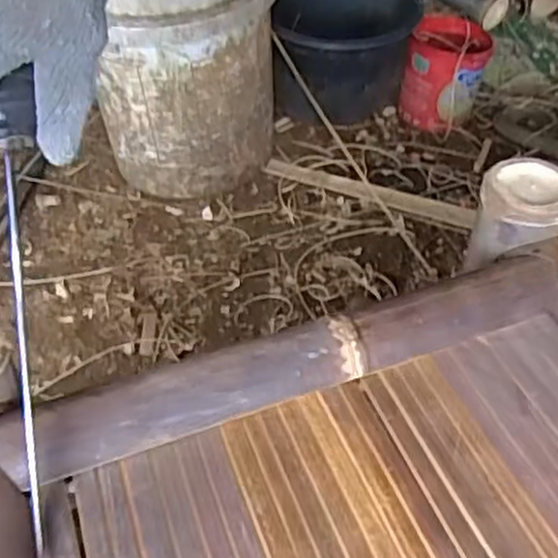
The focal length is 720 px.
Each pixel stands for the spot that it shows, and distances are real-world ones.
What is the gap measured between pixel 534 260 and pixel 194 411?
0.253 m

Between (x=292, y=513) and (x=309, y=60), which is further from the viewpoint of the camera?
(x=309, y=60)

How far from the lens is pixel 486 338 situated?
1.550ft

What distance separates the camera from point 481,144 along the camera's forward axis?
1.193m

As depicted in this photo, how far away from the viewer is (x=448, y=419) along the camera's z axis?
429 mm

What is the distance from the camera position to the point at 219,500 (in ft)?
1.305

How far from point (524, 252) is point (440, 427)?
0.508 feet

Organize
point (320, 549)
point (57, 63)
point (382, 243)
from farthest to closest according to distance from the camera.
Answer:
point (382, 243) → point (320, 549) → point (57, 63)

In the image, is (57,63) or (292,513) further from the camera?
(292,513)

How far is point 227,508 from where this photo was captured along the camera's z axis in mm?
394

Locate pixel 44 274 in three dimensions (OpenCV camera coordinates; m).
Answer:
(-0.321, -0.011, 0.990)

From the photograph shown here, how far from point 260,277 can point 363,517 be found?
614mm

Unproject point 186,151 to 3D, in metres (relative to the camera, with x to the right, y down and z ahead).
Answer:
(-0.134, -0.187, 1.022)

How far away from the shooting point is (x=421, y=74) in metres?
1.156

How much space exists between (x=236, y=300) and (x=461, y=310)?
0.522m

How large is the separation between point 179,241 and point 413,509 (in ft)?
2.308

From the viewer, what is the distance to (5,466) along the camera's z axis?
0.397 meters

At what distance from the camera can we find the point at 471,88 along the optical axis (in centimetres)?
115.8

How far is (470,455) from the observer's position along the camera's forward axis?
1.351 ft

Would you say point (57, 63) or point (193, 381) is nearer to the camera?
point (57, 63)

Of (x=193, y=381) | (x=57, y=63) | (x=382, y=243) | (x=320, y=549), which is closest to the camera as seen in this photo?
(x=57, y=63)

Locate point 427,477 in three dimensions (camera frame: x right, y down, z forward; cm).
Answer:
(7.9, 10.3, 40.4)

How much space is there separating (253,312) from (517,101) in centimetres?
68.2
